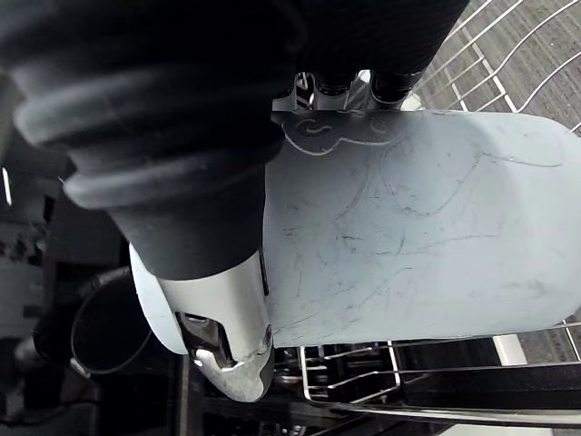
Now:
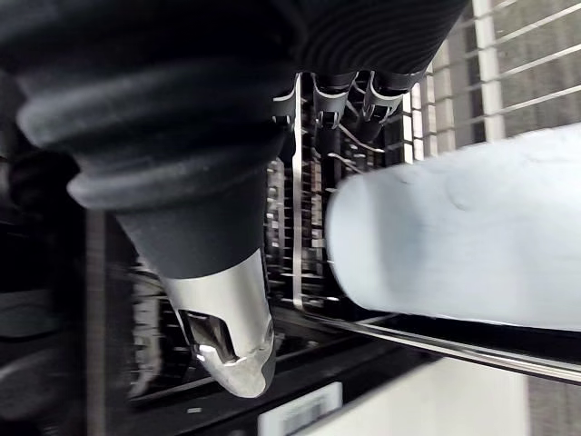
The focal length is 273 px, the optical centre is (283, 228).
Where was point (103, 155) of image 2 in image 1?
on the gripper
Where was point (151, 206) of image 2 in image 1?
on the gripper
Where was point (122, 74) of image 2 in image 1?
on the gripper
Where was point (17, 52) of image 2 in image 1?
on the gripper
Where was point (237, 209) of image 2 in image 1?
on the gripper
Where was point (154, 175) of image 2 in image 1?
on the gripper
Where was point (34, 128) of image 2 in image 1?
on the gripper
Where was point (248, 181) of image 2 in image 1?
on the gripper
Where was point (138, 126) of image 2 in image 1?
on the gripper
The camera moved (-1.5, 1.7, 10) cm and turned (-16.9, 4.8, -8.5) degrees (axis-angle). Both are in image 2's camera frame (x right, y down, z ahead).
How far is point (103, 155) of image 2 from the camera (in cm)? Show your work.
Match in image 1: it moves with the camera, so can't triangulate
Depth by eye: about 4.9 cm
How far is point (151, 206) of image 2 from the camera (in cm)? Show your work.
Match in image 1: it moves with the camera, so can't triangulate
Depth by eye: about 5.6 cm
